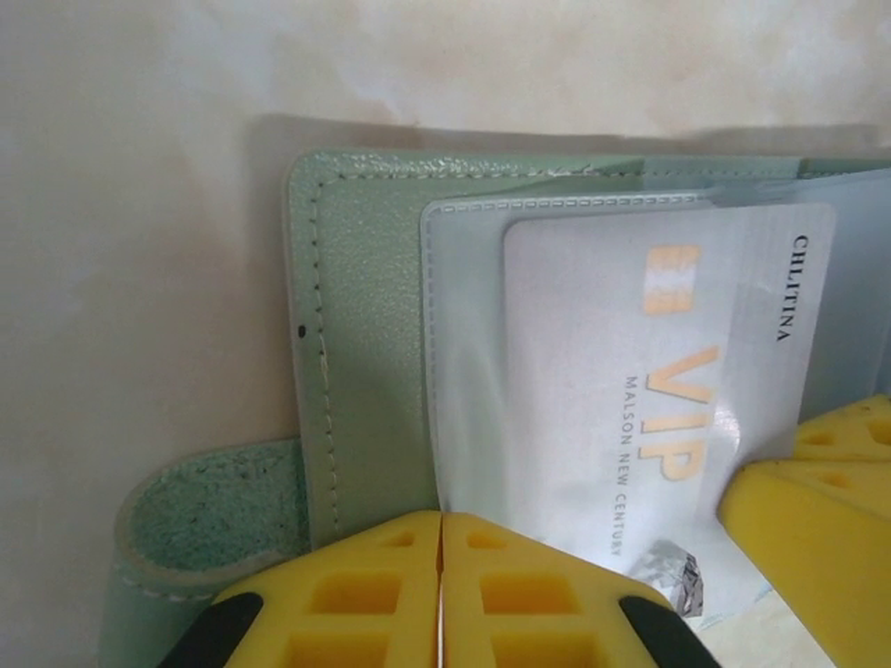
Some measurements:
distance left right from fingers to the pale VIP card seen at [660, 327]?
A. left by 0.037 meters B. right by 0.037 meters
B.
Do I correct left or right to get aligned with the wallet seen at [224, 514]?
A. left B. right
A.
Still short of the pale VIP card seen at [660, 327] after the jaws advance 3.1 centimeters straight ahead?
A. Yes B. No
B.
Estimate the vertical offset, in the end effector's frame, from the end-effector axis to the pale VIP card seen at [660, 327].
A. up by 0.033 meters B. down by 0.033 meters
A.
